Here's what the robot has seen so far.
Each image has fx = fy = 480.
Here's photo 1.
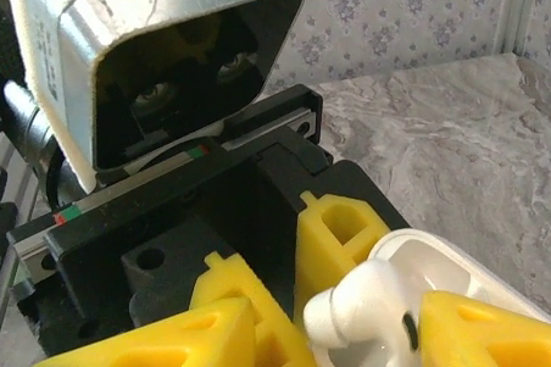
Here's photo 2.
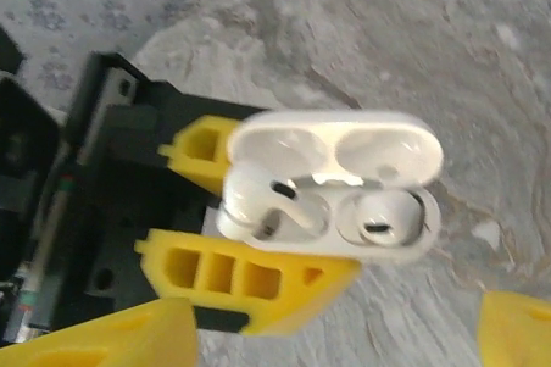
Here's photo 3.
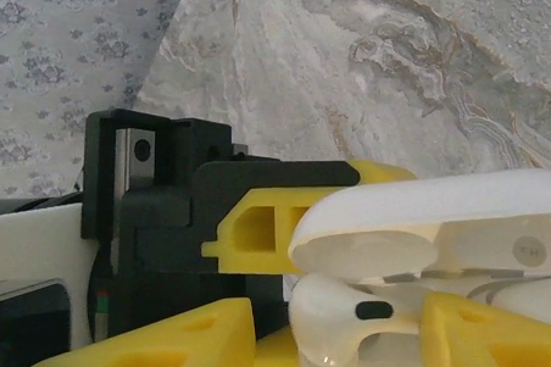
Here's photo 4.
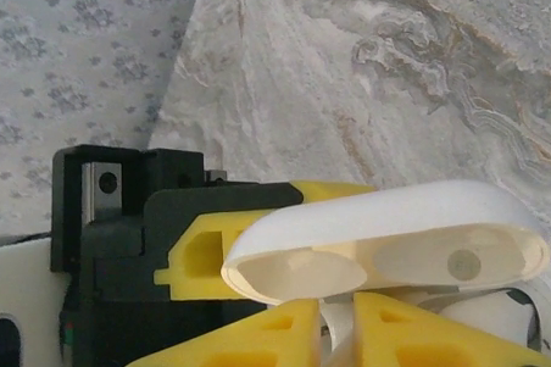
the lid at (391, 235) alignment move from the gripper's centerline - right by 0.9 cm, then up by 2.4 cm
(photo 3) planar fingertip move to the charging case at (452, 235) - right by 2.1 cm, then up by 1.9 cm
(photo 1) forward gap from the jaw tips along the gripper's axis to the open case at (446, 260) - 1.4 cm
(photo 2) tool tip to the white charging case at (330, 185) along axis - 4.9 cm
